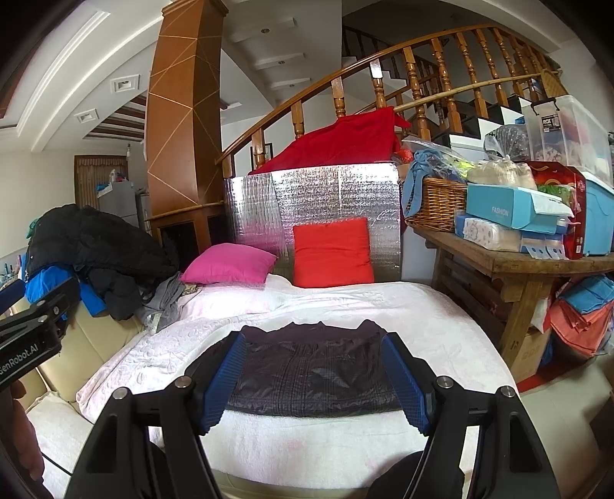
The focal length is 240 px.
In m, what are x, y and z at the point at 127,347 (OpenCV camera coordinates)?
(-0.691, 0.295, 0.656)

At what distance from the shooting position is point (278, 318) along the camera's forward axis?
32.60 inches

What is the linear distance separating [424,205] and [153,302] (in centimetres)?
115.6

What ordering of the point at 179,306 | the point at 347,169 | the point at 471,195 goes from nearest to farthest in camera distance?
the point at 471,195 → the point at 179,306 → the point at 347,169

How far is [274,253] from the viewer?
1.38 metres

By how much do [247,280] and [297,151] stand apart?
0.76 meters

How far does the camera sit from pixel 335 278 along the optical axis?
1.11m

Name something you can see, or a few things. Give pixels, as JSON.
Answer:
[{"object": "cluttered wooden table", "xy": [517, 264]}]

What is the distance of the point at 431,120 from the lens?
7.982ft

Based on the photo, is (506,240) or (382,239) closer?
(506,240)

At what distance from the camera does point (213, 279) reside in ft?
3.06

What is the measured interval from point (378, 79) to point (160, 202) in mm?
1486

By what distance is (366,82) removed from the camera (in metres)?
3.05

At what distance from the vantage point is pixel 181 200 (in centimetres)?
111.8

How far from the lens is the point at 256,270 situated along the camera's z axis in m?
0.94

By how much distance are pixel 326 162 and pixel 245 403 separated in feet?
3.80

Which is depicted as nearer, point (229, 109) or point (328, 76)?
point (328, 76)

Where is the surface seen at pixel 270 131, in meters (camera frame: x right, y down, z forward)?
(-0.810, -2.786, 4.154)
